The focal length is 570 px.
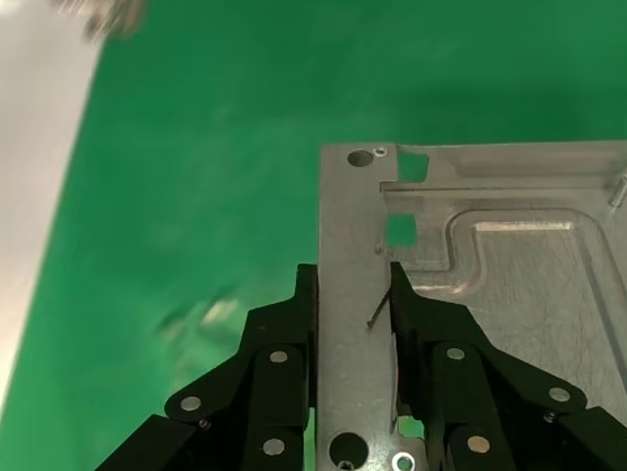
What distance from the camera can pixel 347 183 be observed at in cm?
17.8

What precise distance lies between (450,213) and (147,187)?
181 mm

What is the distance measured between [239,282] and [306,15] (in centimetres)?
16.9

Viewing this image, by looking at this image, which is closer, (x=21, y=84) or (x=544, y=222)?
(x=544, y=222)

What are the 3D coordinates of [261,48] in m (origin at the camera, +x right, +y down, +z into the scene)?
(-0.031, -0.109, 0.339)

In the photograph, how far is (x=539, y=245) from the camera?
19.0 centimetres

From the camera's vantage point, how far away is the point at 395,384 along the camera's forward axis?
5.42 inches

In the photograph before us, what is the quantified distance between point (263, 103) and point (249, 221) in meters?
0.07

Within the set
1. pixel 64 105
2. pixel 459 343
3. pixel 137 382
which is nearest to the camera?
pixel 459 343

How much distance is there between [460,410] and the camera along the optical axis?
10.2 centimetres

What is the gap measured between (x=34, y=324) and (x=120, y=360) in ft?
0.19

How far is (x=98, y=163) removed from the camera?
328mm

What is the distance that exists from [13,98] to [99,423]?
329 millimetres

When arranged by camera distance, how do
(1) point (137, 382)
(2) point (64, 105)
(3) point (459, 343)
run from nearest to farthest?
(3) point (459, 343), (1) point (137, 382), (2) point (64, 105)

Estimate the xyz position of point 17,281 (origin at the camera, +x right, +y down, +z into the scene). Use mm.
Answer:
(-208, 32, 394)

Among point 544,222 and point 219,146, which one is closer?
point 544,222

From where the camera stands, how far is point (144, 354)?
0.27m

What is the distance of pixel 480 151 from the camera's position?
0.638 ft

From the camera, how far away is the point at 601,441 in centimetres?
9.4

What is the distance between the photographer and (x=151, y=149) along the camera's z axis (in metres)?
0.32

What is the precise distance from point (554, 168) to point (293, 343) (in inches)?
4.85

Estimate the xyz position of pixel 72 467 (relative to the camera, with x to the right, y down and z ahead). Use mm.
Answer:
(-114, 110, 260)

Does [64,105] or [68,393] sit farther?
[64,105]
